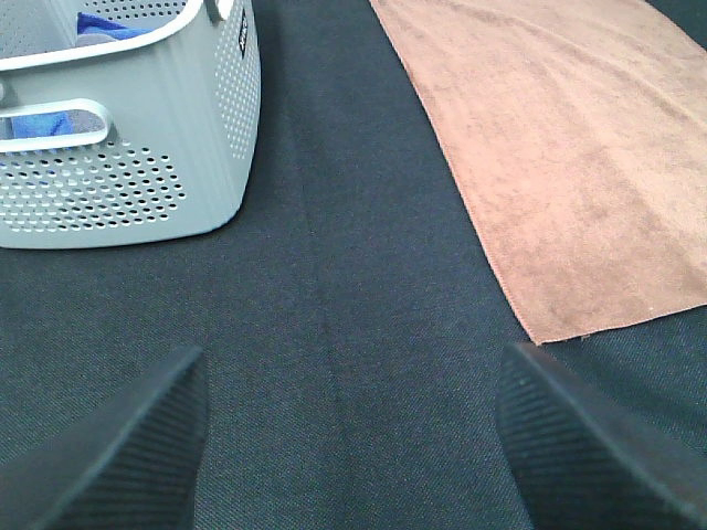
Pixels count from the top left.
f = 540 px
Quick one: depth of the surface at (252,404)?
370mm

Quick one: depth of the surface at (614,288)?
417mm

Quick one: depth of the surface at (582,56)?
610mm

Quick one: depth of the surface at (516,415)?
109mm

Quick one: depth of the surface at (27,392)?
387mm

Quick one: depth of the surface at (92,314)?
425mm

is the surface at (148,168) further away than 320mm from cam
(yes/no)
Yes

